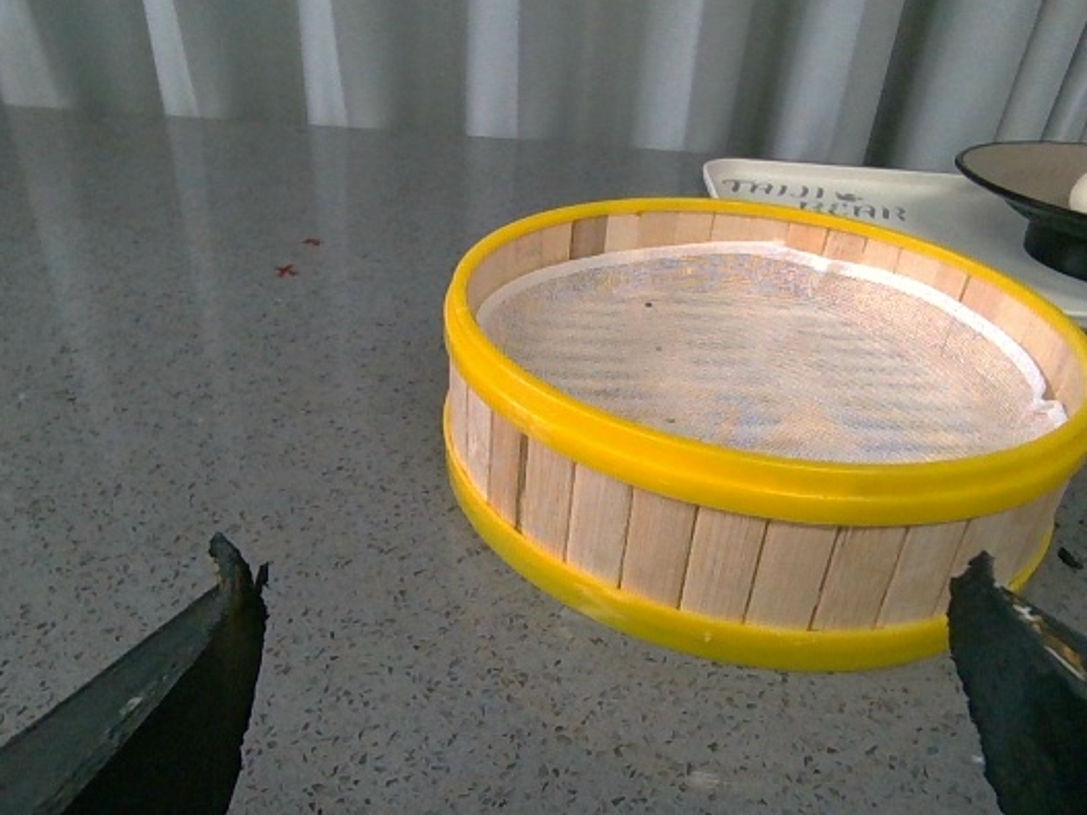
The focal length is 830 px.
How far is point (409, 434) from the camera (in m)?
0.325
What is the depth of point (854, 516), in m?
0.202
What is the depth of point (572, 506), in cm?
23.1
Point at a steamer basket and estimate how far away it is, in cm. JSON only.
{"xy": [716, 551], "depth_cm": 21.5}
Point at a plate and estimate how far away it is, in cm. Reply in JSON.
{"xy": [1055, 242], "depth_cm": 50.9}
